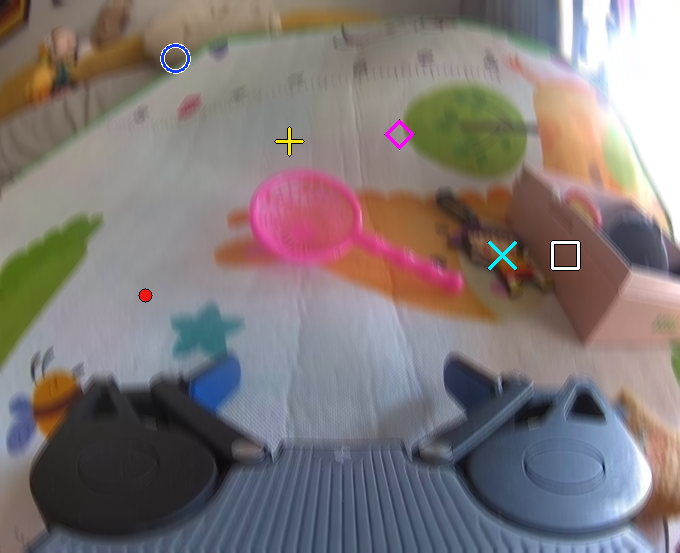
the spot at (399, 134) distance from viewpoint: 361 mm.
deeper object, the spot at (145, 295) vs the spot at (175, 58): The spot at (175, 58).
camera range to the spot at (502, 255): 255 mm.
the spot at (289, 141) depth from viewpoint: 380 mm.
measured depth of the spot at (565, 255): 214 mm.
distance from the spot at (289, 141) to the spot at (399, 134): 140 mm.
